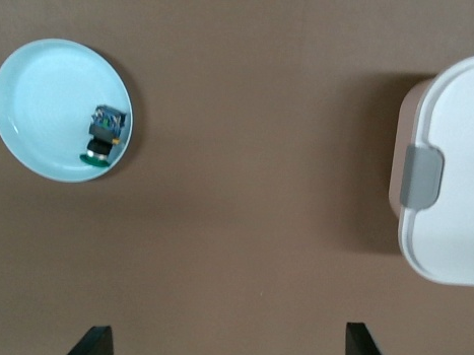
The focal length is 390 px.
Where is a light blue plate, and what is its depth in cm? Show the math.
Pixel: (52, 84)
Edges: (61, 40), (61, 181)
Size in pixels = 181 − 40 = 141 px
Physical size ≈ 18.5 cm
Depth = focal length × physical size / size in pixels = 390 × 18.5 / 141 = 51.2 cm
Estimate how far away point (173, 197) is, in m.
0.560
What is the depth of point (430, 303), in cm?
59.9
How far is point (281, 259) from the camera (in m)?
0.583
